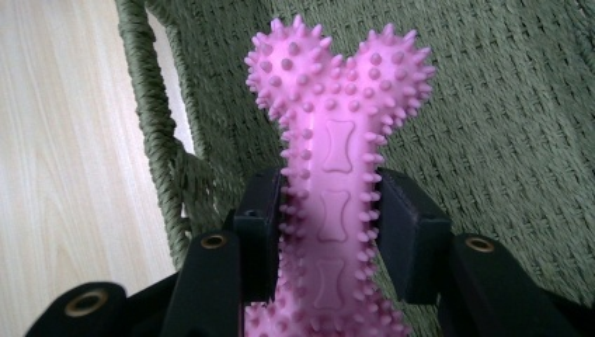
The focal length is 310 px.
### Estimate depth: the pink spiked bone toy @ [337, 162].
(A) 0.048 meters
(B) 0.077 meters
(B)

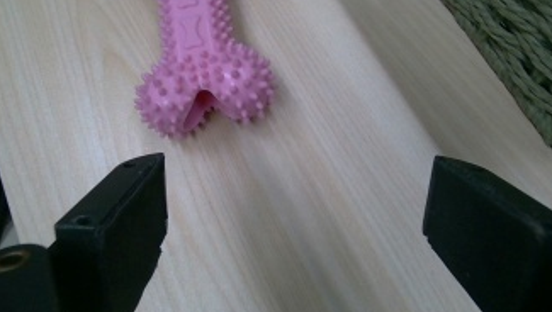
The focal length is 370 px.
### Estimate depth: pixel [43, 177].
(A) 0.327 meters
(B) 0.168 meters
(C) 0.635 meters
(B)

